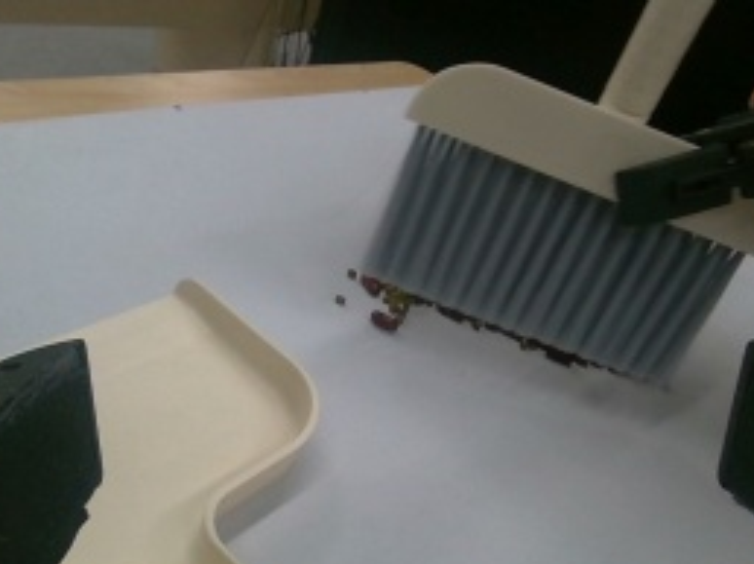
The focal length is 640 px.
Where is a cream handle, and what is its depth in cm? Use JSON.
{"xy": [623, 100], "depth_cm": 24.7}
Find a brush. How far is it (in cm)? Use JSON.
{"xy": [504, 246], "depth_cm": 26.7}
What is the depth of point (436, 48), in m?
1.267
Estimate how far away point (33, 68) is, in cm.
147.6
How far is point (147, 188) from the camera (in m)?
0.352
